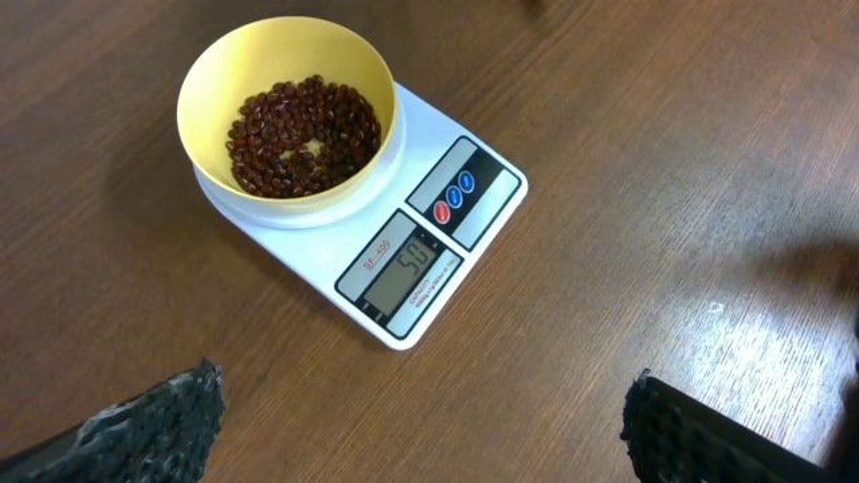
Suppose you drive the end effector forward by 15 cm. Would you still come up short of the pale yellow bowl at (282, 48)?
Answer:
Yes
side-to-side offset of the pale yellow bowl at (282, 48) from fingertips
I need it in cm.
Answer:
Left by 9.5 cm
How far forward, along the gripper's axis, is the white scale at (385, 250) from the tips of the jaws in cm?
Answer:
18.2 cm
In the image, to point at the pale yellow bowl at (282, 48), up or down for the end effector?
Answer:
Up
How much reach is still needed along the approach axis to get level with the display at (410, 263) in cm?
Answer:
17.9 cm
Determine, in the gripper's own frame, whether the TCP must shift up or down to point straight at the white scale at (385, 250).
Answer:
Down
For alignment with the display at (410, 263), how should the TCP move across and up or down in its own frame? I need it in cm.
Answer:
Left by 1.2 cm and down by 6.6 cm
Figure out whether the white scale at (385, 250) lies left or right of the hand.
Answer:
Left
